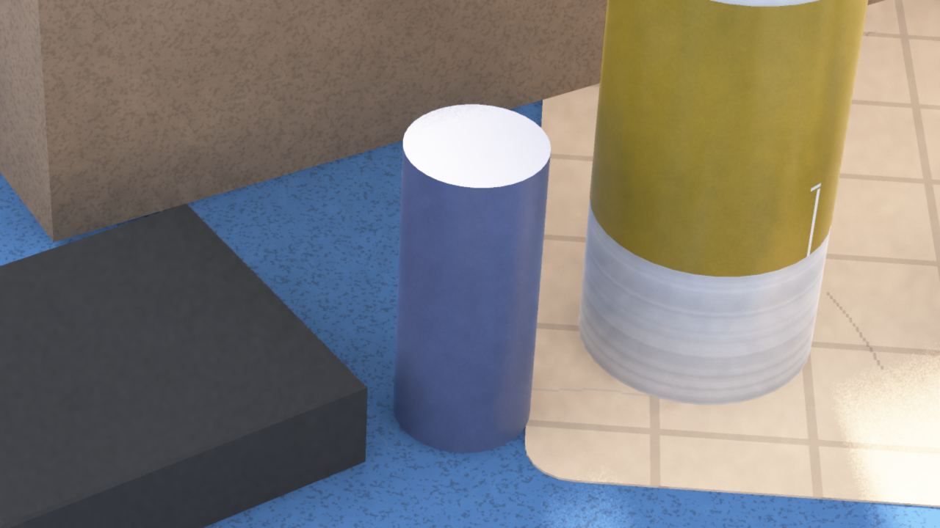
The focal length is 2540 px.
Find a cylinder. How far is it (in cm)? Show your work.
Location: (469, 276)
Opposite edges: (465, 451), (478, 105)
Apparent size = sqrt((478 - 465)^2 + (451 - 105)^2) = 346 px
Actual size: about 8.5 cm
Distance from the camera = focal length * actual size / apparent size = 2540 * 8.5 / 346 = 62.4 cm
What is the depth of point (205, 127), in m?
0.676
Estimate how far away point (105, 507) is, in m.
0.563
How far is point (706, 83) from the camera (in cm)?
57.4
